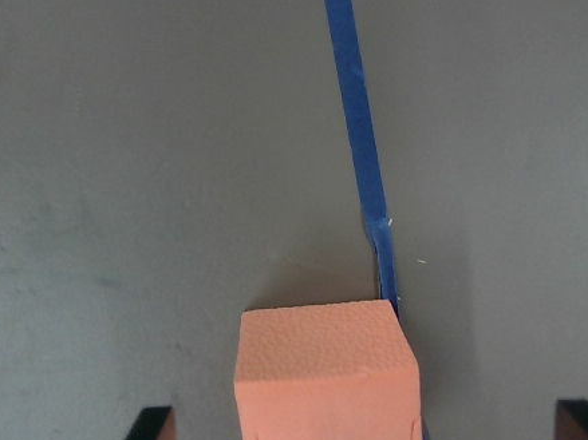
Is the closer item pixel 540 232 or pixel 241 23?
pixel 241 23

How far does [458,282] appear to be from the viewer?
252 millimetres

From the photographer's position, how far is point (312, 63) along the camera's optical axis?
231 mm

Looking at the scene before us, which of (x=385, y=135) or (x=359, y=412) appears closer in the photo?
(x=359, y=412)

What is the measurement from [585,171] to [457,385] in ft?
0.34

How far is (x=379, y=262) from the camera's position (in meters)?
0.25

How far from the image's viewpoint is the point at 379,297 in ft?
0.83

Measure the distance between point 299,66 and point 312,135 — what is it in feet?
0.09

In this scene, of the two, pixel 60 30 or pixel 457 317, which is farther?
pixel 457 317

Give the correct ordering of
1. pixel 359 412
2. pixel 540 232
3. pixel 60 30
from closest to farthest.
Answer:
pixel 359 412 → pixel 60 30 → pixel 540 232

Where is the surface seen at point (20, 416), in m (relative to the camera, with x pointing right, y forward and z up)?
(-0.109, 0.256, -0.079)

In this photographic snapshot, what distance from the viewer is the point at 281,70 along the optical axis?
0.23m

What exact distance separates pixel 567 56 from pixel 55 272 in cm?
21.4

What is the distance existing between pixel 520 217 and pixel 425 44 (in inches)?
3.11

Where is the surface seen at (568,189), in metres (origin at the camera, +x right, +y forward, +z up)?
(0.110, 0.246, 0.012)

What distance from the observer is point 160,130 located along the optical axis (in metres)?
0.23

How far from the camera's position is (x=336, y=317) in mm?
237

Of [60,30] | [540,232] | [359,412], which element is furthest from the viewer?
[540,232]

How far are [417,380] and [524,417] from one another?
0.324 ft

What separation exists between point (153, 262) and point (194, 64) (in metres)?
0.08

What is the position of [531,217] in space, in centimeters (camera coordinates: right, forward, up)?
(9.5, 24.8, 0.1)

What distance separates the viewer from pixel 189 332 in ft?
0.82

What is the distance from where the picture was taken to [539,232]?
0.818 ft
